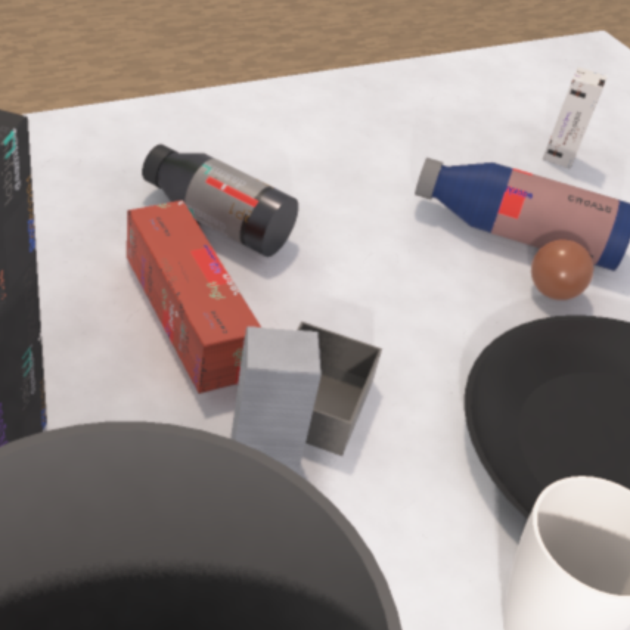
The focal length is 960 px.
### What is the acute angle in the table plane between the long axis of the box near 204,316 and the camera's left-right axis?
~63 degrees.

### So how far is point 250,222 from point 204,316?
~112 mm.

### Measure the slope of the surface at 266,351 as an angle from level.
~0 degrees.

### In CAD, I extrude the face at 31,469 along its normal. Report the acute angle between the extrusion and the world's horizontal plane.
~0 degrees.

